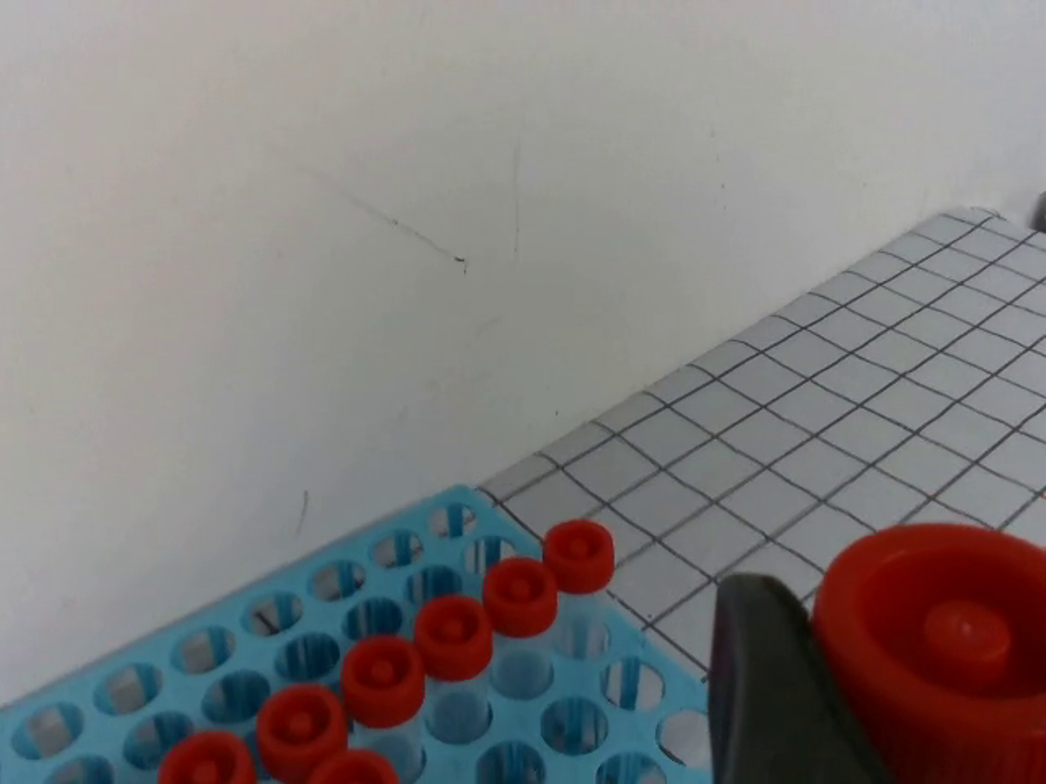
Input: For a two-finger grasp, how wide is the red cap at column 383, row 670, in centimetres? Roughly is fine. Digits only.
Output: 3
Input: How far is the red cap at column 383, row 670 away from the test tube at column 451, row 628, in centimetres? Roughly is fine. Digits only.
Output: 3
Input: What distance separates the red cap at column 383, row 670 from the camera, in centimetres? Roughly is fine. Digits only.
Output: 35
